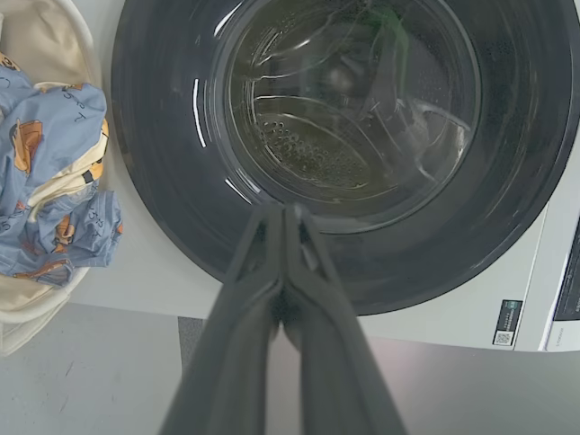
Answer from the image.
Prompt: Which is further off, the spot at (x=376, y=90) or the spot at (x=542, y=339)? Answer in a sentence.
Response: From the camera's viewpoint, the farther of the spot at (x=376, y=90) and the spot at (x=542, y=339) is the spot at (x=542, y=339).

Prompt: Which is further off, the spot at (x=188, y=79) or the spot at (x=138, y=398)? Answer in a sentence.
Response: From the camera's viewpoint, the farther of the spot at (x=188, y=79) and the spot at (x=138, y=398) is the spot at (x=138, y=398).

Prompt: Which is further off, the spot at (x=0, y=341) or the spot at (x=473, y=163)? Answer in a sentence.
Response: From the camera's viewpoint, the farther of the spot at (x=0, y=341) and the spot at (x=473, y=163) is the spot at (x=473, y=163).

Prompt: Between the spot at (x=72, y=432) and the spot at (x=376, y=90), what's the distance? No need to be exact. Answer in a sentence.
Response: The real-world distance between the spot at (x=72, y=432) and the spot at (x=376, y=90) is approximately 93 cm.

